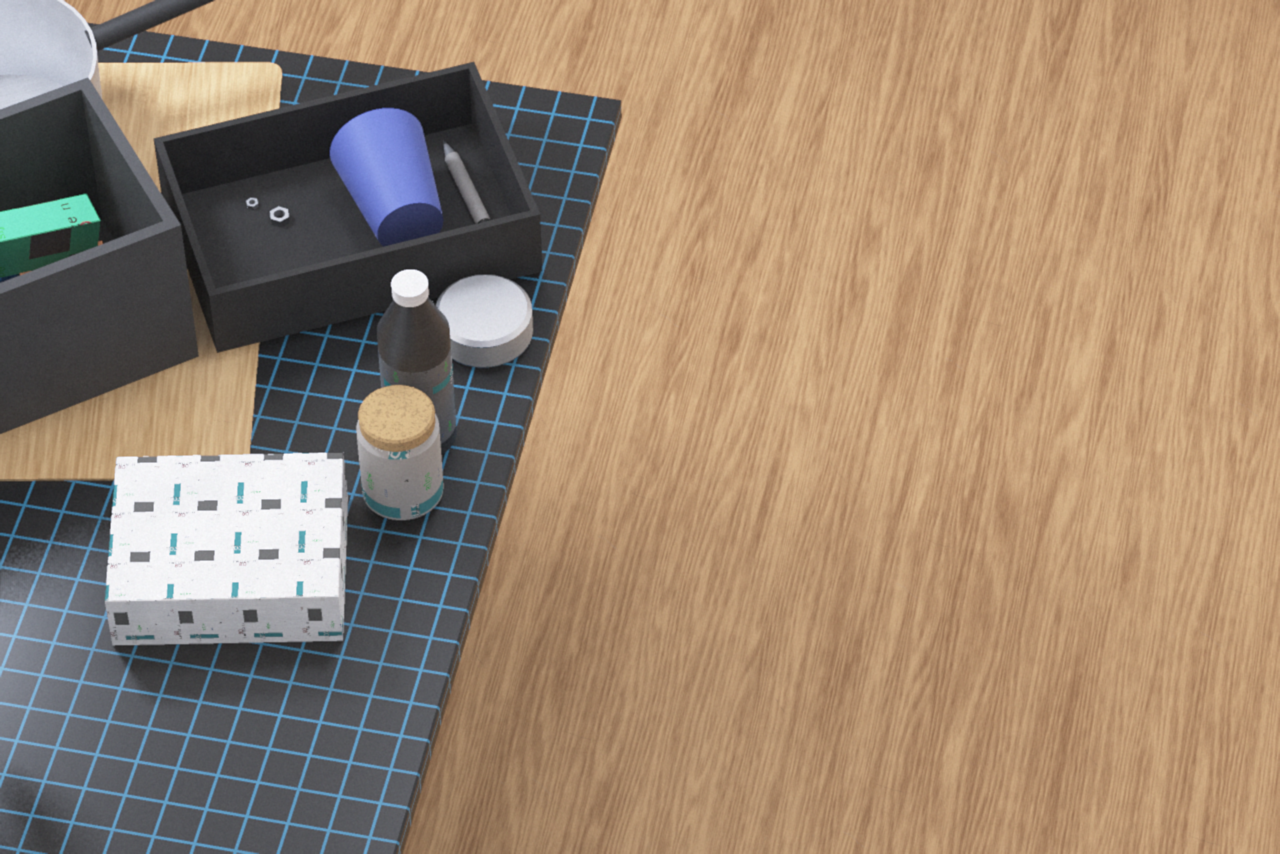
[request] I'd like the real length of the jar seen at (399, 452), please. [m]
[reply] Roughly 0.12 meters.
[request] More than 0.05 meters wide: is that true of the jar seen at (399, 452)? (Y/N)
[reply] Y.
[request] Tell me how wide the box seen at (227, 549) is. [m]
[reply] Roughly 0.19 meters.
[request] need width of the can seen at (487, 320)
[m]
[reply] Roughly 0.08 meters.
